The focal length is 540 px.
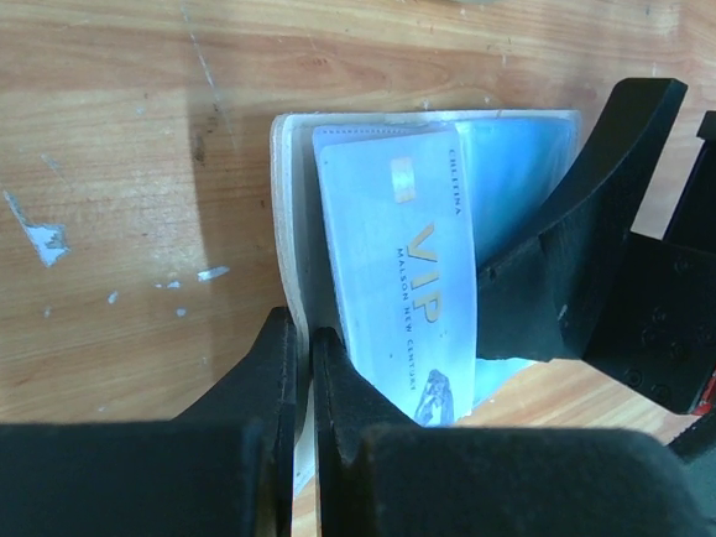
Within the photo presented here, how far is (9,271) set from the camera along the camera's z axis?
0.365 ft

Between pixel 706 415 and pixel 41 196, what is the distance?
0.467ft

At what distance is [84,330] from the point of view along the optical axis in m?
0.12

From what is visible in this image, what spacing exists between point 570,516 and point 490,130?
0.16m

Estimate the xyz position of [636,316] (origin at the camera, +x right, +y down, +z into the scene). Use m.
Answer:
(0.092, 0.016, 0.185)

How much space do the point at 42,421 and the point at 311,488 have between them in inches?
3.47

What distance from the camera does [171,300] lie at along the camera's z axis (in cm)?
13.5

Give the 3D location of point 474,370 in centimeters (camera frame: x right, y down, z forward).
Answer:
(3.5, 3.1, 16.6)

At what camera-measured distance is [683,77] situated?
27.3 centimetres

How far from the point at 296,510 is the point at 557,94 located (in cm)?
18.3

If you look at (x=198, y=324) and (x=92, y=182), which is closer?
(x=92, y=182)

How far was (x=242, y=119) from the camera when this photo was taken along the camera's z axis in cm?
13.9

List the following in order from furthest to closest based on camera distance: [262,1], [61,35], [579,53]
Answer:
[579,53], [262,1], [61,35]

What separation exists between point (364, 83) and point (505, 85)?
0.209ft

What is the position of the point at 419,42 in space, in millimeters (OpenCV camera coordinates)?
(19, -71, 170)

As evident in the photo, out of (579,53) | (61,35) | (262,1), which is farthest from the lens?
(579,53)

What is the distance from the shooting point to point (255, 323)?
0.498 feet

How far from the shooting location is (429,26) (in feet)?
0.56

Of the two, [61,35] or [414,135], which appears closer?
[61,35]

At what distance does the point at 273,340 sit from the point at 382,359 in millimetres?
30

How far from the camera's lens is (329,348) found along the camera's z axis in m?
0.12

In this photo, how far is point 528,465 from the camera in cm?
3.4
